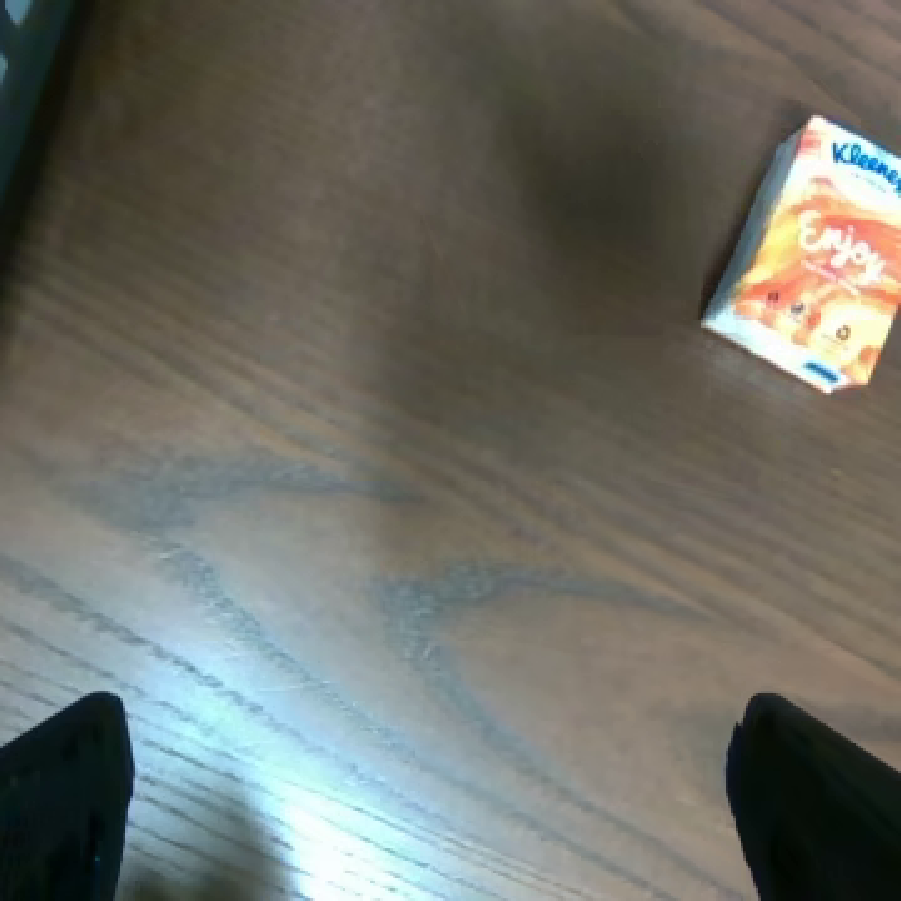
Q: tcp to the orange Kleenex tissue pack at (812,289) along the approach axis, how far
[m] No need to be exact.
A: Around 0.18 metres to go.
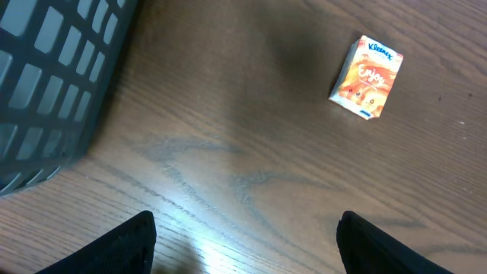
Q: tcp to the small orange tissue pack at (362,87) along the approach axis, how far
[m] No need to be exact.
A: Around 0.17 metres to go.
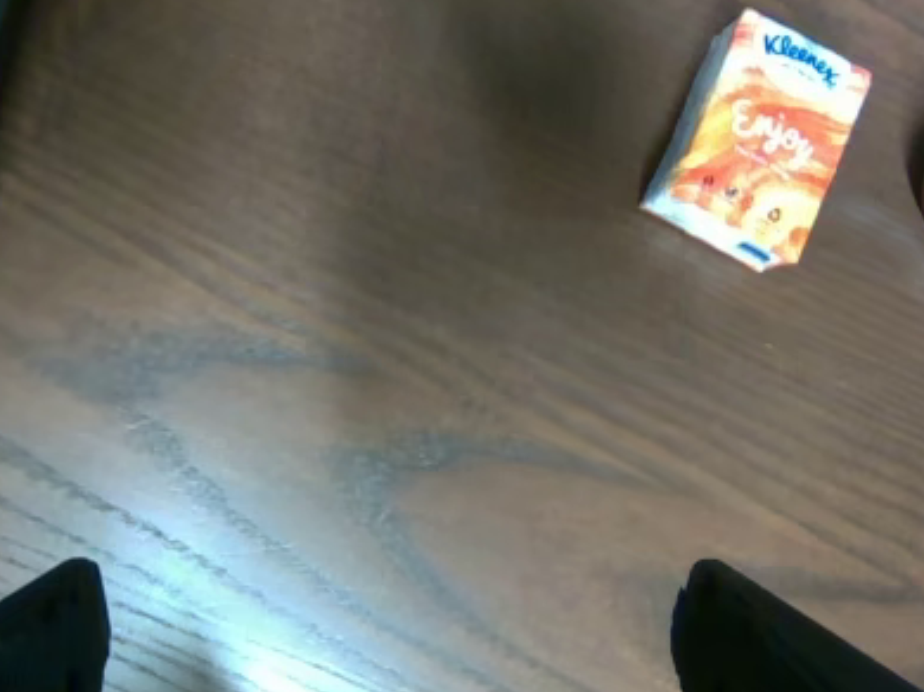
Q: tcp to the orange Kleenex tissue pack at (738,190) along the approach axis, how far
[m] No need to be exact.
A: Around 0.17 metres to go.
